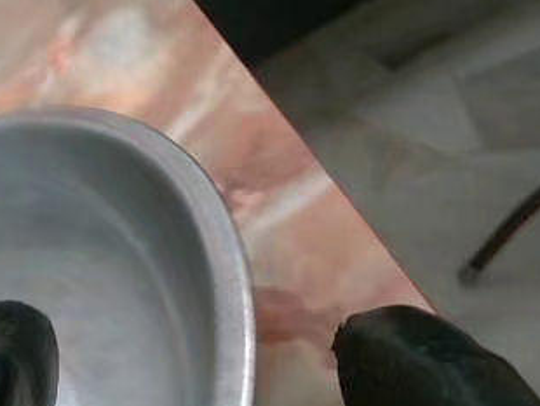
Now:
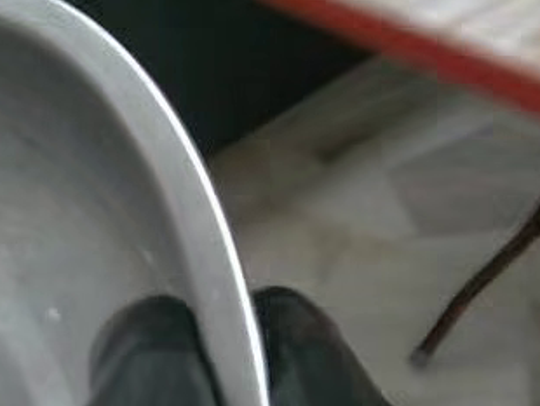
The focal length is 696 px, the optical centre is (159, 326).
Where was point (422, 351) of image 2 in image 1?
[473, 266]
